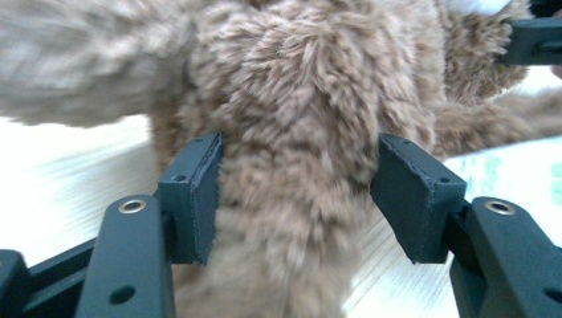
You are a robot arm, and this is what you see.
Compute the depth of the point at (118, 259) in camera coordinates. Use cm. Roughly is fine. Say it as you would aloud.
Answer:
six centimetres
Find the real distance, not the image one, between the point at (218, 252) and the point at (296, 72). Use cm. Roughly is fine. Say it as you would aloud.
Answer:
six centimetres
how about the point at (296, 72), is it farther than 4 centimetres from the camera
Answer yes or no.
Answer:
yes
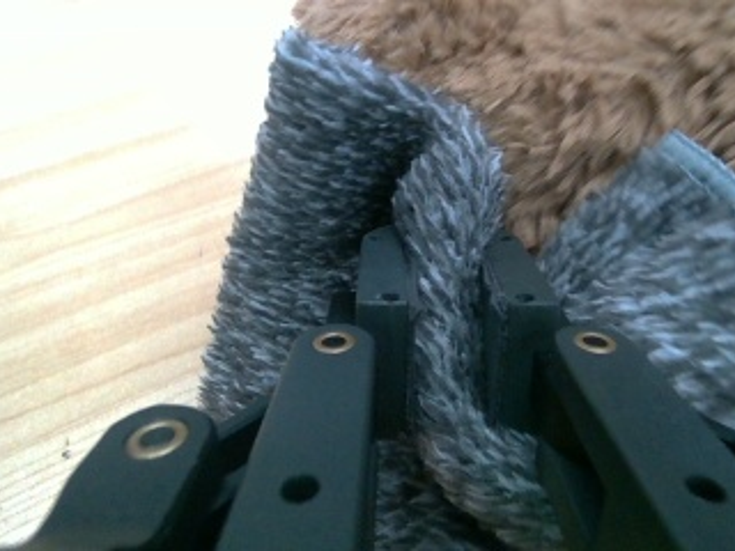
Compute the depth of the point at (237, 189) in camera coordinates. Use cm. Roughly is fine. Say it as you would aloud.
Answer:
twenty-two centimetres
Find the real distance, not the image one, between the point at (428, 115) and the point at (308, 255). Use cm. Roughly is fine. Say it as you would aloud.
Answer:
four centimetres
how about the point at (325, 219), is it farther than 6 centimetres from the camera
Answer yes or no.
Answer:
yes
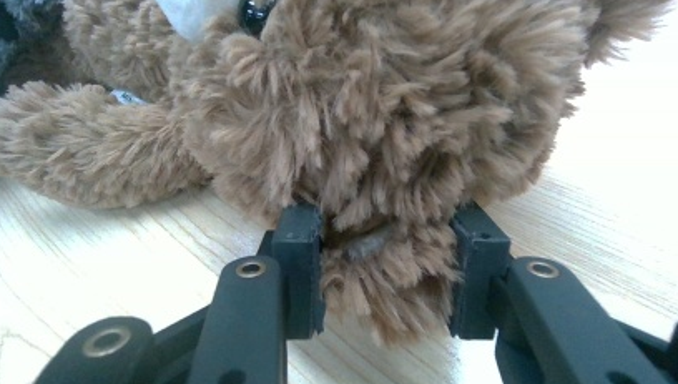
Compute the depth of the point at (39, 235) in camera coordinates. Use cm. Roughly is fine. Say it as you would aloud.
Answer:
seventeen centimetres
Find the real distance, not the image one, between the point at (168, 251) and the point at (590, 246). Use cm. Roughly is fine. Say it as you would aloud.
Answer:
sixteen centimetres
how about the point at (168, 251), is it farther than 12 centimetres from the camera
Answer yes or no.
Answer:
yes
